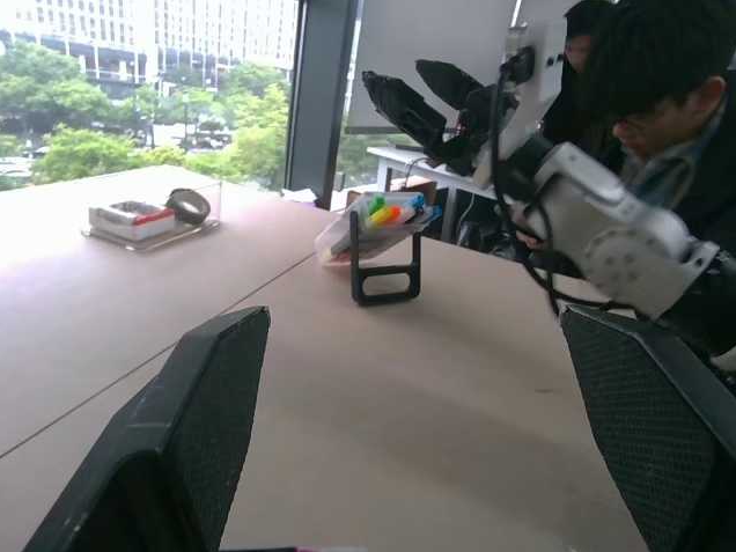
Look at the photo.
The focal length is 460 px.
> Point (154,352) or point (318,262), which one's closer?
Point (154,352).
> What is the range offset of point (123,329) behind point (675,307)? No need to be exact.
10 cm.
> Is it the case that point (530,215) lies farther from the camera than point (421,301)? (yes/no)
No.
